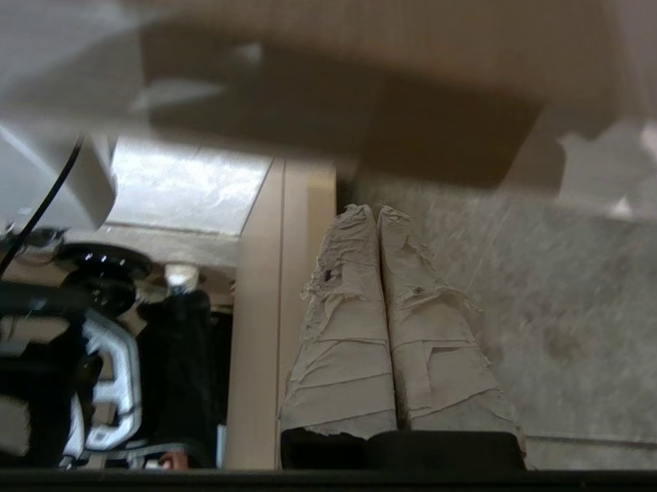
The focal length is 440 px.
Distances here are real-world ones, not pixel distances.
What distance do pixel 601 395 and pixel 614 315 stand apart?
54mm

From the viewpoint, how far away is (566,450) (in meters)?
0.305

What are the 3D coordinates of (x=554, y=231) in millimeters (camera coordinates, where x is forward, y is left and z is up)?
(349, -182, 11)

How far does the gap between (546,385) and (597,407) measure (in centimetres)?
4.4

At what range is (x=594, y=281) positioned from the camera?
307mm

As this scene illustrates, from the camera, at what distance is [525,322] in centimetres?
36.0

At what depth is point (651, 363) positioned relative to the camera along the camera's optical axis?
259 millimetres

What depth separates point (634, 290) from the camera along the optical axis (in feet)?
0.904

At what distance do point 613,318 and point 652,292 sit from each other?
0.033 m

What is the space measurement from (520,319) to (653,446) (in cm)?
13.2

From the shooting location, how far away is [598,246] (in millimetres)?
306

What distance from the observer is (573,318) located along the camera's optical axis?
0.319 m

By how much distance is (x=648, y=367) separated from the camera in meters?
0.260

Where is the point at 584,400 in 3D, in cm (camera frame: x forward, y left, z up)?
(29.6, -17.6, -10.6)

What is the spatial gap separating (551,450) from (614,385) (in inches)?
2.98

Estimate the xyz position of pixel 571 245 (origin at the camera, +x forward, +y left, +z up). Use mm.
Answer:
(330, -185, 0)

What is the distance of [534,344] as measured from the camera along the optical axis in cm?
34.6
